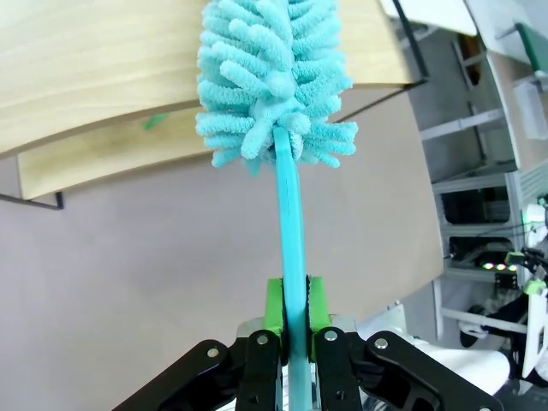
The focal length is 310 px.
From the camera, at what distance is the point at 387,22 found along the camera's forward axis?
24.3 centimetres

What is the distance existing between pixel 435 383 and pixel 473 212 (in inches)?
96.96

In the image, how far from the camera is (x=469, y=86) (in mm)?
2339

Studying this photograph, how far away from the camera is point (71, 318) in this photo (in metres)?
0.424

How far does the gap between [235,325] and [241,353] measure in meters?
0.465

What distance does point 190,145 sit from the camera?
352 mm

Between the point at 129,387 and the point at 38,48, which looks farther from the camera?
the point at 129,387

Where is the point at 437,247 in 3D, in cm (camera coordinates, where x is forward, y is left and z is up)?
(72.8, -42.4, -9.7)

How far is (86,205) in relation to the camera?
44.5 cm

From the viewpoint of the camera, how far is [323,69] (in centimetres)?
14.1

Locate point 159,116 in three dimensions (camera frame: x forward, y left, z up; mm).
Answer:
(339, 135, 110)

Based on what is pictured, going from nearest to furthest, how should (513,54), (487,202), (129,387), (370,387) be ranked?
(370,387) < (129,387) < (513,54) < (487,202)

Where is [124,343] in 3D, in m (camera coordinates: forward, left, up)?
(0.457, 0.257, -0.231)

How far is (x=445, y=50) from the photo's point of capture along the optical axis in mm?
2229

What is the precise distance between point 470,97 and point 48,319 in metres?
3.168

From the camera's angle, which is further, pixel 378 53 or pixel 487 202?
pixel 487 202

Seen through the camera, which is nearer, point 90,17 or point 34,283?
point 90,17

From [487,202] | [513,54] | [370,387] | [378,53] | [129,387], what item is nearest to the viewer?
[370,387]

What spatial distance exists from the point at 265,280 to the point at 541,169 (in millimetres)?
1885

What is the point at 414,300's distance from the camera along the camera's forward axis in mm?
2002

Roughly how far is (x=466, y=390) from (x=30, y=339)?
23.92 inches

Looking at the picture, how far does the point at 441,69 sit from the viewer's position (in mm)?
2179

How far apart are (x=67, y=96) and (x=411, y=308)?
7.470 ft
